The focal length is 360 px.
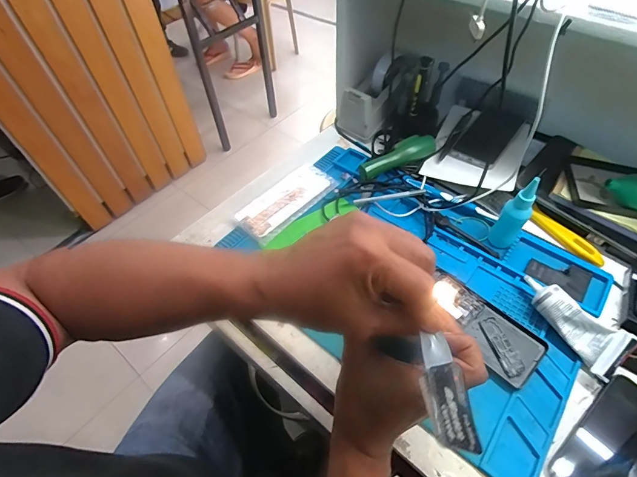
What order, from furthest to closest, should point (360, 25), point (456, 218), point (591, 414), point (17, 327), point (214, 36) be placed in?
point (214, 36) > point (360, 25) > point (456, 218) > point (591, 414) > point (17, 327)

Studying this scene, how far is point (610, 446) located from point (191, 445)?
53.4cm

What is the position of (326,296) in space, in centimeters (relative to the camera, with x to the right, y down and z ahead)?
(0.6, 3.9, 24.1)

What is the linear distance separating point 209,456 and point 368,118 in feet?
2.027

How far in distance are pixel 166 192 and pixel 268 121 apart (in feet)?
2.279

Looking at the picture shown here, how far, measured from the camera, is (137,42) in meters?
1.221

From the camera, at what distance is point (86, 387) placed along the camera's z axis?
117.2 centimetres

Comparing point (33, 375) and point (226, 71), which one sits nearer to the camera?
point (33, 375)

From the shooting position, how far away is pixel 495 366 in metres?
0.419

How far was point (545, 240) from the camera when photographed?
52.1cm

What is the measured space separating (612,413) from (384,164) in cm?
43.7

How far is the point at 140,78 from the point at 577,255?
1.512 meters

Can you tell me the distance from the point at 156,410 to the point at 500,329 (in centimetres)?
53.6

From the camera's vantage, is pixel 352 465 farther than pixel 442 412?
Yes

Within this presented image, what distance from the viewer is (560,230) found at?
0.524 meters

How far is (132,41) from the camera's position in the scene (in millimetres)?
1193

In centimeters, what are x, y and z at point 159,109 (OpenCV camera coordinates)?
(-68.9, -56.2, 158.8)

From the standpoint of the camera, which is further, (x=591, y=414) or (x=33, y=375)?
(x=591, y=414)

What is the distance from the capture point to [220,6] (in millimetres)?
1586

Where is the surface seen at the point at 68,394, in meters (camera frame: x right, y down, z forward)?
(-0.777, 0.487, 1.151)

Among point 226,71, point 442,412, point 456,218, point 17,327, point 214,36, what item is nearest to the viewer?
point 442,412

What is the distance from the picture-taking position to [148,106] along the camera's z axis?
1537mm

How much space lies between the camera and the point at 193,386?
617mm
